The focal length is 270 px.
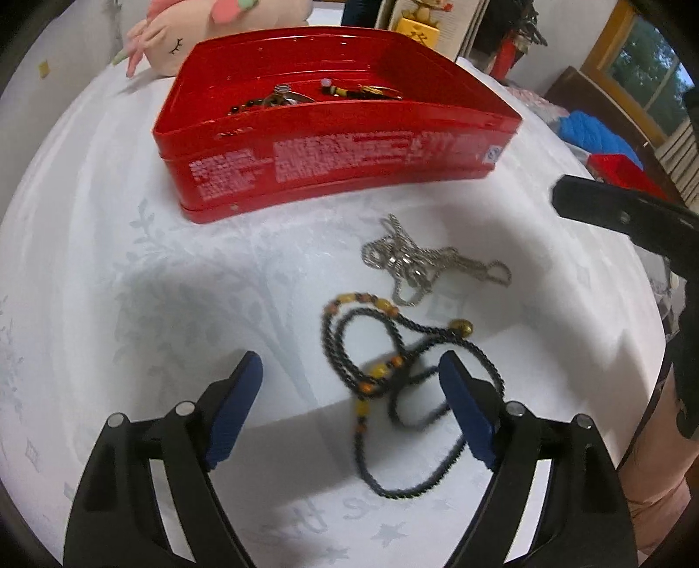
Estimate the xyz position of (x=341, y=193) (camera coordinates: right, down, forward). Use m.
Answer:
(-0.006, -0.061, 0.168)

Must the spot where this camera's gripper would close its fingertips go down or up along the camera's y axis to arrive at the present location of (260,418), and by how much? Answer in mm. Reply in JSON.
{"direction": "down", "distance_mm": 26}

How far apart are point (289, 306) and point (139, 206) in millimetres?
139

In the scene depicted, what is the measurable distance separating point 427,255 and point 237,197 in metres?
0.12

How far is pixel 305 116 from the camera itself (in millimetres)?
107

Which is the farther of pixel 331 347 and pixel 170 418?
pixel 331 347

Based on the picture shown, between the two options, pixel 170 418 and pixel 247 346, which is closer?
pixel 170 418

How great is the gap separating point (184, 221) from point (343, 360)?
0.13 m

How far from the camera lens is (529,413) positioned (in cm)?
6.6

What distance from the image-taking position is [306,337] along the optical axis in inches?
5.01

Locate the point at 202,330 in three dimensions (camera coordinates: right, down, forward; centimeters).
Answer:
(-7.5, 2.2, 12.0)

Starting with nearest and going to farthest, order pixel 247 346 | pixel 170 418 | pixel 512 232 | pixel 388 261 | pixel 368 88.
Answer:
pixel 170 418 → pixel 247 346 → pixel 388 261 → pixel 512 232 → pixel 368 88

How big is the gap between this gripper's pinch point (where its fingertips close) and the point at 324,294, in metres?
0.04

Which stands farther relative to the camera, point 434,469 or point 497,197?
point 497,197

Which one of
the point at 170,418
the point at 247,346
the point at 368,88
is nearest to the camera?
the point at 170,418

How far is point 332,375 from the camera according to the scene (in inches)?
4.79

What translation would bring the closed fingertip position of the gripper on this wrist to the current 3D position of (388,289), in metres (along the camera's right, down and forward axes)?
(0.021, -0.033, 0.014)

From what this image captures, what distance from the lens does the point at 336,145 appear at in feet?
0.43

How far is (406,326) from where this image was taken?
5.38 inches

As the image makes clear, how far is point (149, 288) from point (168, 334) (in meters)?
0.03

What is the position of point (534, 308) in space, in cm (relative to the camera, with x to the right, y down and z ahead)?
(12.9, 1.5, 15.5)

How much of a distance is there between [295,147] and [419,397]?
0.14 metres

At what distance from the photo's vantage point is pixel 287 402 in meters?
0.11

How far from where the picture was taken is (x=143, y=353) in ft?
0.36

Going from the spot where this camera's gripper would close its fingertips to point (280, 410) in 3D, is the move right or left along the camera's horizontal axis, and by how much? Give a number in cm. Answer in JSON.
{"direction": "left", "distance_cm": 3.2}

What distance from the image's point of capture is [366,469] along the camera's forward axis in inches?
4.12

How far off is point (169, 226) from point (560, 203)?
0.22 meters
